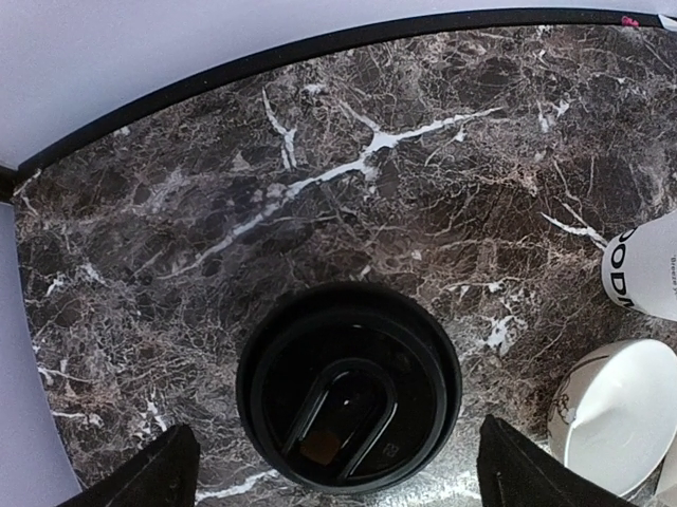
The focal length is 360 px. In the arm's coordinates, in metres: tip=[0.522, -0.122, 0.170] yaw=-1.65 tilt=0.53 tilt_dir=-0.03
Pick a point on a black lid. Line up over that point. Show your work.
Black lid: pixel (349, 374)
Spot straight below the gripper: (340, 415)
Error right in the image: about 0.004 m
Error up in the image: about 0.015 m
Image right, in the arm's axes = (cos(yaw), sin(yaw)) = (cos(-1.65), sin(-1.65)) = (-0.079, -0.997)
Image up, in the arm's axes = (-sin(yaw), cos(yaw)) = (0.997, -0.079)
Move = error right * image right + error up * image up = 0.004 * (-0.079, -0.997) + 0.015 * (0.997, -0.079) = (0.015, -0.005) m
Goal = tip + move = (0.522, -0.122) + (0.015, -0.005) = (0.537, -0.127) m
Length of the move = sqrt(0.015^2 + (-0.005)^2) = 0.016 m
Lined up already (within 0.02 m)? 0.016 < 0.02, so yes
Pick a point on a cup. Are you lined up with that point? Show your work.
Cup: pixel (640, 258)
Spot straight below the gripper: (340, 415)
Error right in the image: about 0.202 m
Error up in the image: about 0.058 m
Image right, in the arm's axes = (cos(yaw), sin(yaw)) = (cos(-1.65), sin(-1.65)) = (-0.079, -0.997)
Image up, in the arm's axes = (-sin(yaw), cos(yaw)) = (0.997, -0.079)
Move = error right * image right + error up * image up = 0.202 * (-0.079, -0.997) + 0.058 * (0.997, -0.079) = (0.042, -0.206) m
Goal = tip + move = (0.522, -0.122) + (0.042, -0.206) = (0.564, -0.328) m
Length of the move = sqrt(0.042^2 + (-0.206)^2) = 0.210 m
Lined up (within 0.02 m)? 0.210 >= 0.02, so no
